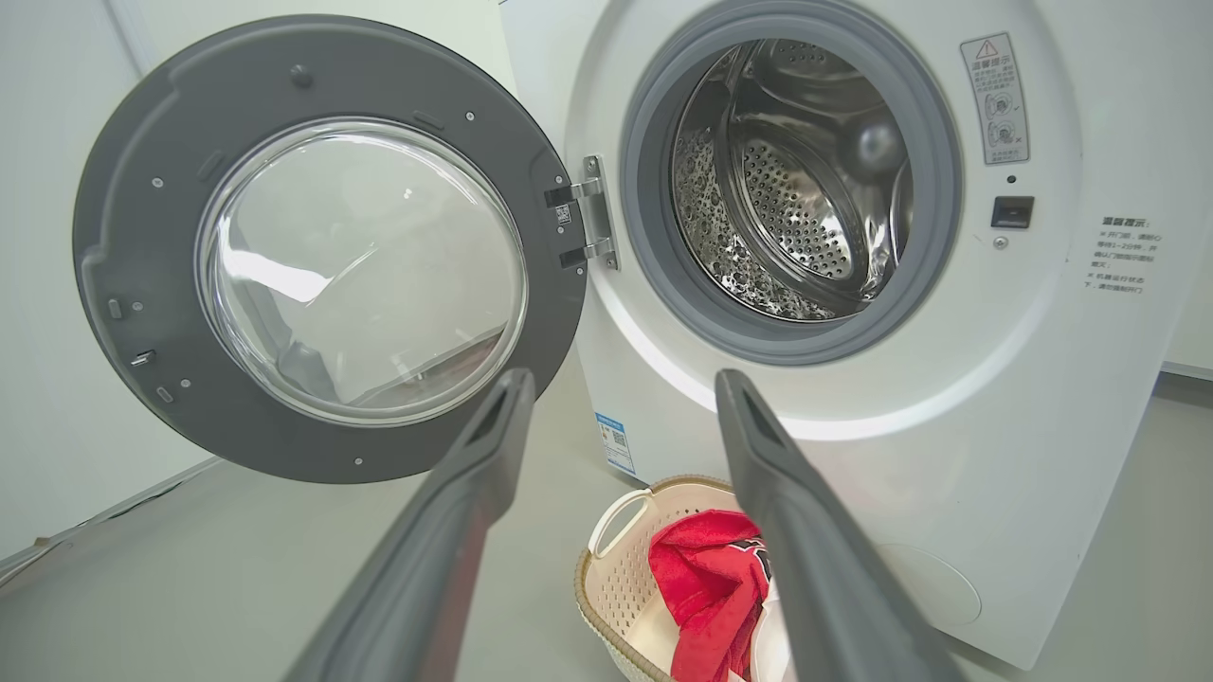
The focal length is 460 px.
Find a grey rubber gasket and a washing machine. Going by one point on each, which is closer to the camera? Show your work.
Grey rubber gasket: at (764, 339), depth ≈ 49.8 cm
Washing machine: at (950, 216), depth ≈ 33.6 cm
Depths: 33.6 < 49.8
Closer: washing machine
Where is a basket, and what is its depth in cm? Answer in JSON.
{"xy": [621, 602], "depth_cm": 57.2}
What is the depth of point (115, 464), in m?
0.941
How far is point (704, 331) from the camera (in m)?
0.544
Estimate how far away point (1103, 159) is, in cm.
25.6
